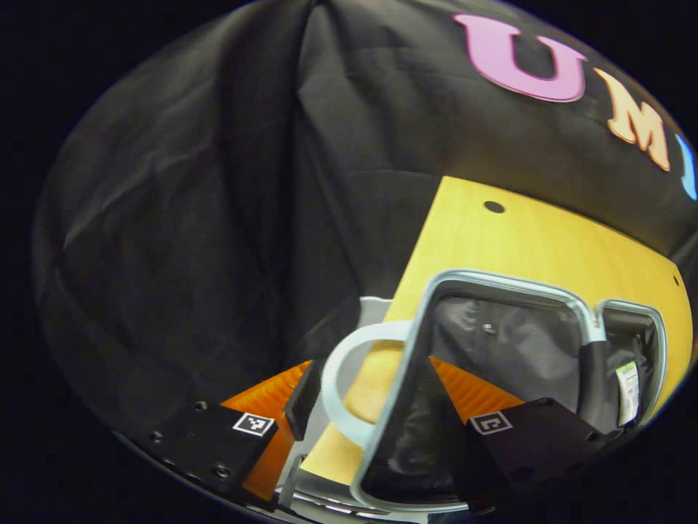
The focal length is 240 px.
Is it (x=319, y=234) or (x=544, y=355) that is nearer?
(x=544, y=355)

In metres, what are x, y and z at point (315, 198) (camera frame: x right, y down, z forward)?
(-0.100, -0.208, 0.647)

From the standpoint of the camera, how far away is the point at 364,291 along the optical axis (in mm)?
1021

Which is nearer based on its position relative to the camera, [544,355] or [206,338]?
[544,355]

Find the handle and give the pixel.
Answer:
(331,383)

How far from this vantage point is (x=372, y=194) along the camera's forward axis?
670 mm

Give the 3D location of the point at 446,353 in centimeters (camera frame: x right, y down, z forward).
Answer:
(9.6, 10.4, 20.2)

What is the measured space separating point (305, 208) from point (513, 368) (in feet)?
2.03

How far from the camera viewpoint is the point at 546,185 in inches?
16.82

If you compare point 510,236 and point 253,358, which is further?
point 253,358

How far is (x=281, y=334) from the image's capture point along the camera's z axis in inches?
24.73

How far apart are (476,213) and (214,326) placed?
0.61m

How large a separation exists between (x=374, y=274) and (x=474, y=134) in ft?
2.23

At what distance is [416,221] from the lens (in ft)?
2.33

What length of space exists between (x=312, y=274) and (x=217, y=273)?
1.175 feet

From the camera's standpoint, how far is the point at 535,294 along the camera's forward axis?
205mm

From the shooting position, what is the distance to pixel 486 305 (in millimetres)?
230

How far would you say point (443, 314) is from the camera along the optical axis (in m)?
0.23
